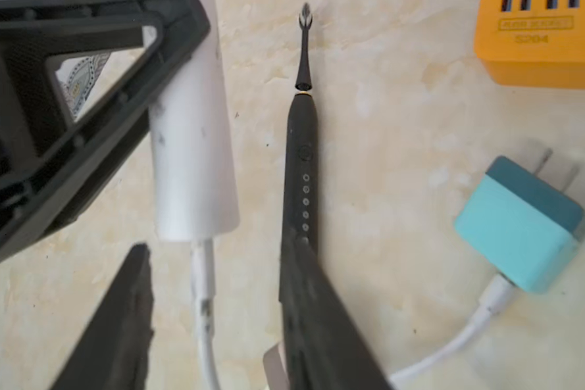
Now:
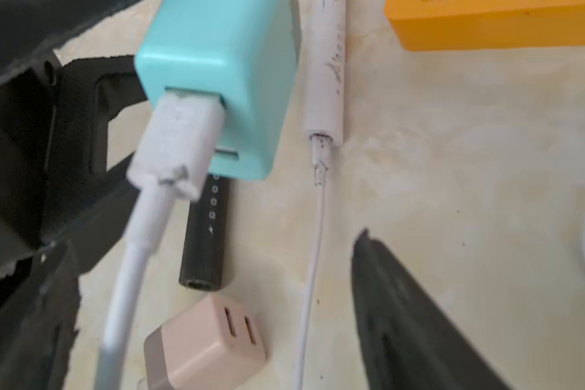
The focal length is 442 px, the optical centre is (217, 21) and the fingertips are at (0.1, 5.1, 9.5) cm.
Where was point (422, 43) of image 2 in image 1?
[515, 80]
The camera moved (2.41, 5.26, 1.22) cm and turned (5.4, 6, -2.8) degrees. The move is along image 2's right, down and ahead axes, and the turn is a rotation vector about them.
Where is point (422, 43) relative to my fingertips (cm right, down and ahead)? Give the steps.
In image 1: (515, 80)
Lens distortion: small
Without the rotation = (515, 80) rotated by (-5.4, -6, 2.8) degrees = (452, 131)
Parallax in y = 131 - 43 = 88 px
Pixels from centre = 131 - 21 = 110 px
Depth = (focal length * move down - pixels from centre * move ahead) / parallax = (442 * 5.26 - 110 * 1.22) / 88 = (2324.92 - 134.2) / 88 = 2190.72 / 88 = 24.9 cm
Right of the camera = (x - centre x) * depth / focal length = (422 - 217) * 24.9 / 442 = 11.5 cm
Down from the camera = (y - centre y) * depth / focal length = (43 - 21) * 24.9 / 442 = 1.2 cm
From the fingertips = (right, down, depth) - fingertips = (11.5, 1.2, 24.9) - (0.1, 5.1, 9.5) = (11.4, -3.9, 15.4) cm
Between the fingers? no
